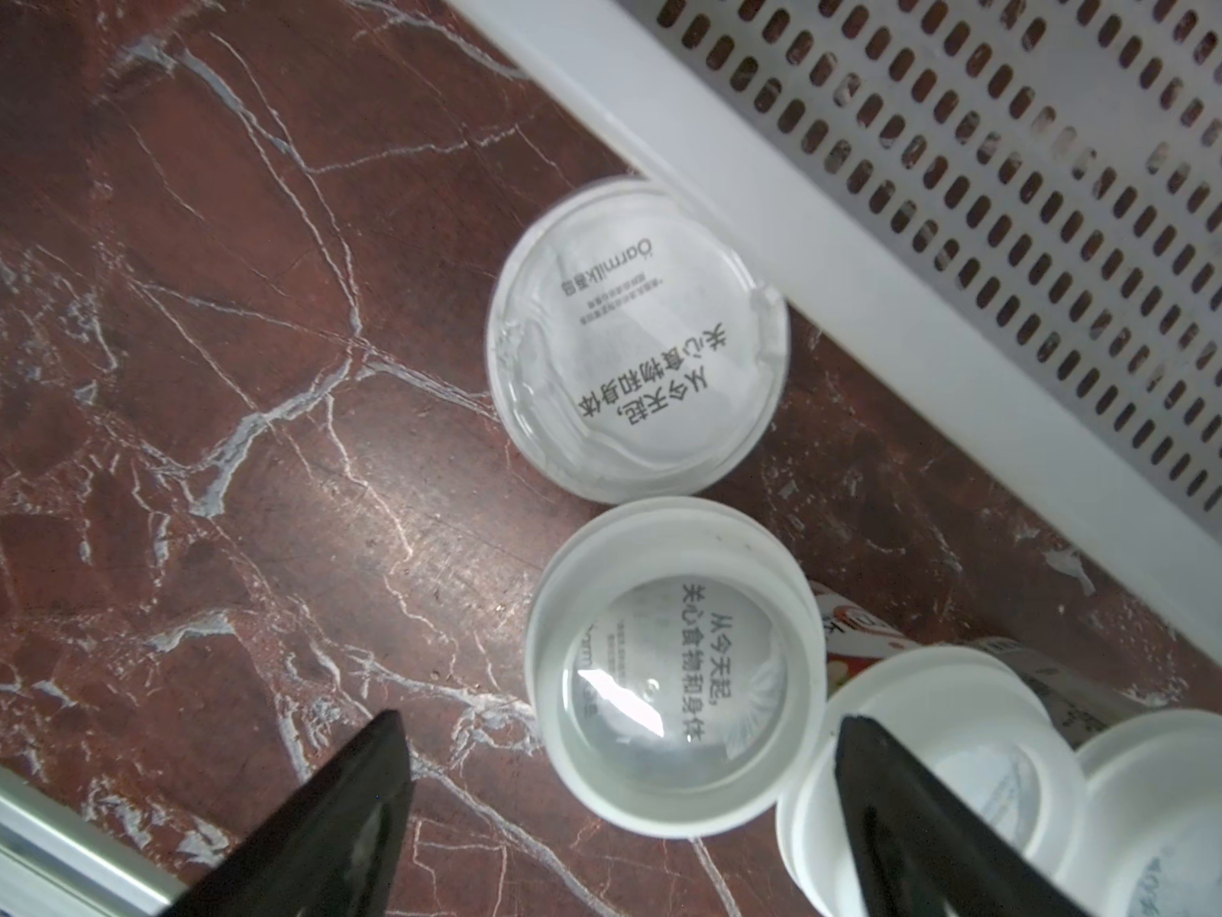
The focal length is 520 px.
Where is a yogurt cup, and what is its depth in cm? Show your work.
Pixel: (640, 332)
Opposite edges: (511, 253), (745, 454)
Size in pixels = sqrt((745 - 511)^2 + (454 - 253)^2) = 308 px
Real size ≈ 7.1 cm
Depth = focal length * real size / size in pixels = 520 * 7.1 / 308 = 12.0 cm
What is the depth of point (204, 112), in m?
0.16
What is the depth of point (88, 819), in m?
0.20
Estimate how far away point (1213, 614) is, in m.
0.08
